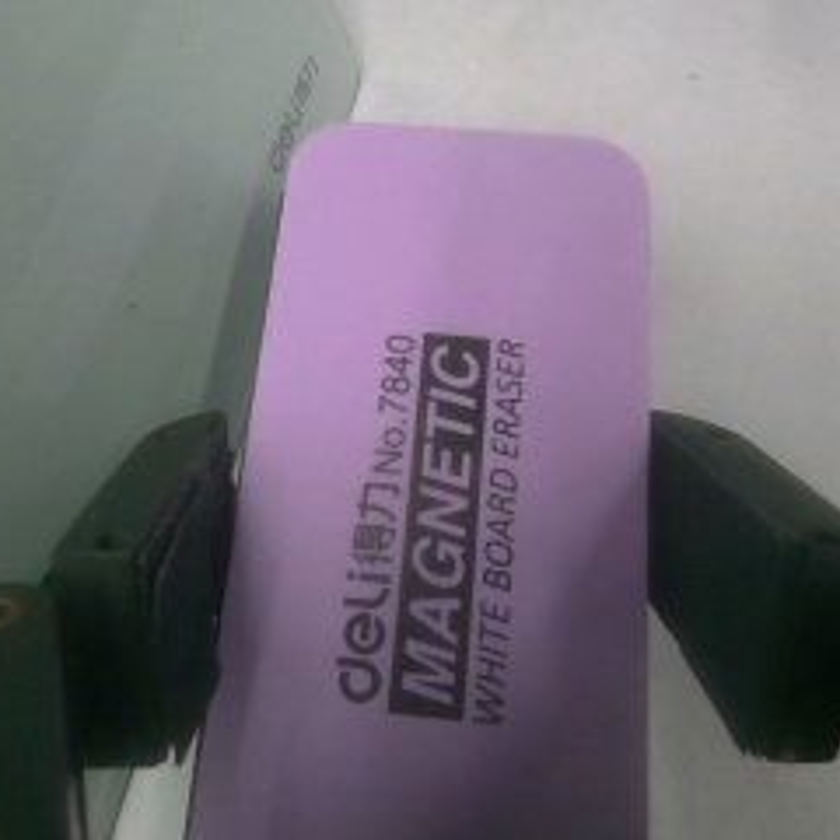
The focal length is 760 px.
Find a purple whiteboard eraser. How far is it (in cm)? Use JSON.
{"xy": [428, 708], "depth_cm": 7.5}
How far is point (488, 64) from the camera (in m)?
0.143
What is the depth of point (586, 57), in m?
0.143
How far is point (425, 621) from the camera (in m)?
0.078
